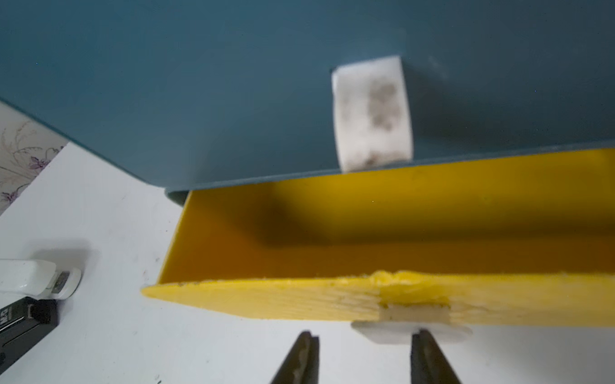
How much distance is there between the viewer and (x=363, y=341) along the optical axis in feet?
0.685

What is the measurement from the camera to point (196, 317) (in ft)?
0.899

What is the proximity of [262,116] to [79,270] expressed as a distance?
1.189 feet

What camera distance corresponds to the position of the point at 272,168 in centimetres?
9.5

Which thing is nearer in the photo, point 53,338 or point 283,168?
point 283,168

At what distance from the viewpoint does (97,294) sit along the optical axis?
1.091 feet

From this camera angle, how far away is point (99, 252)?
0.358 m

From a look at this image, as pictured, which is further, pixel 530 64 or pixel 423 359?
pixel 423 359

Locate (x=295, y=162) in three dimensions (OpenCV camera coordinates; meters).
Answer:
(-0.003, -0.008, 0.090)

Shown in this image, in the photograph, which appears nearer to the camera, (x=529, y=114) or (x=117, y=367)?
(x=529, y=114)

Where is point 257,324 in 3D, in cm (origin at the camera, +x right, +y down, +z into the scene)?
(-3.6, 9.4, 24.8)

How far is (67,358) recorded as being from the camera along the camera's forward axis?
1.026 ft

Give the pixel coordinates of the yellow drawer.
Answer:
[438,232]

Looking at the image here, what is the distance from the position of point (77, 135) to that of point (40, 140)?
54.4 centimetres

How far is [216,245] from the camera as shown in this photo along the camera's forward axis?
6.02 inches

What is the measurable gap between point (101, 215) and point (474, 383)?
39.6cm

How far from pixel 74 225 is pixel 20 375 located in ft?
0.451

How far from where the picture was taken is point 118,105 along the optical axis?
0.083 metres
